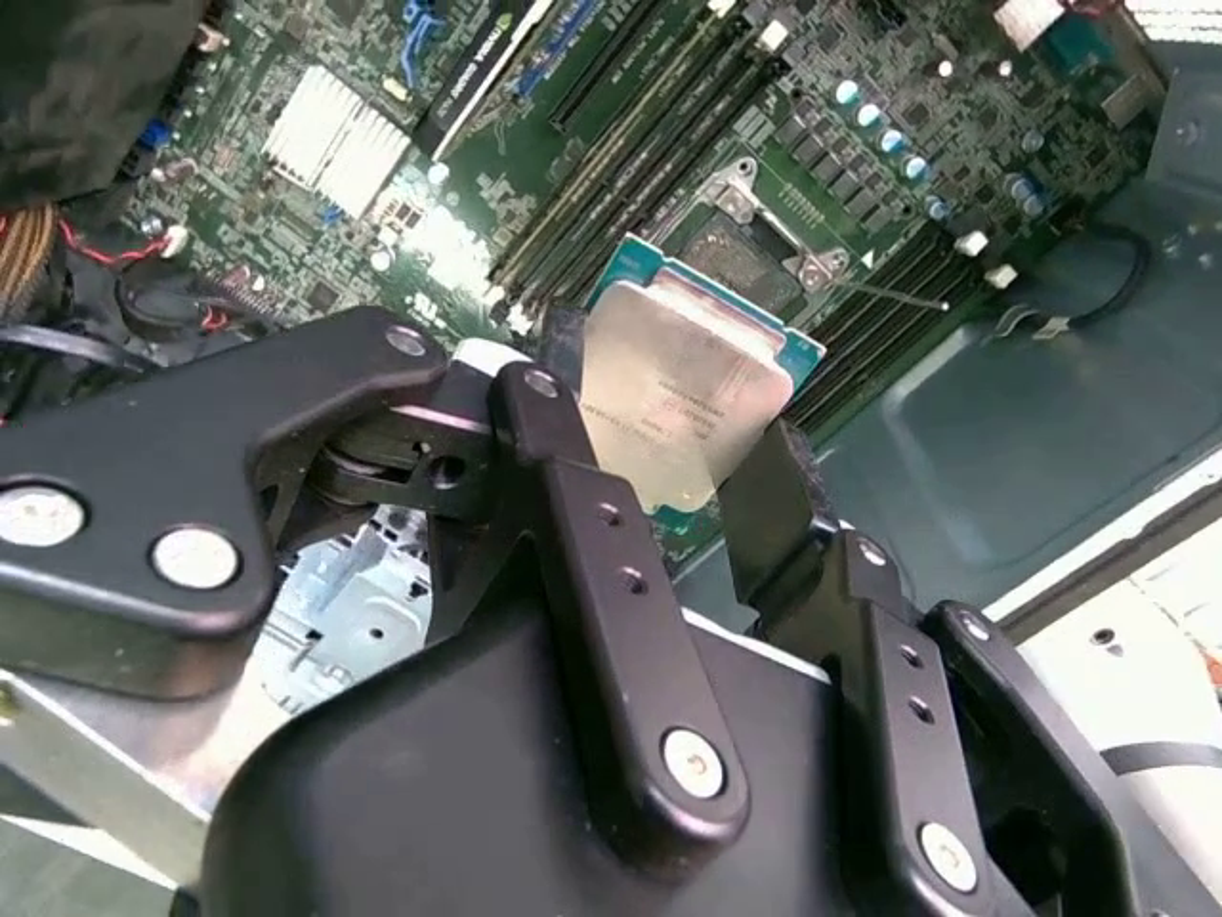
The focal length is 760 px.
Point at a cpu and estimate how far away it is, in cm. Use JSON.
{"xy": [686, 392], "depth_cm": 14.8}
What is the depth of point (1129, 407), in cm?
23.6
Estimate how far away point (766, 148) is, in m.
0.299
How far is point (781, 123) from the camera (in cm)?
29.4
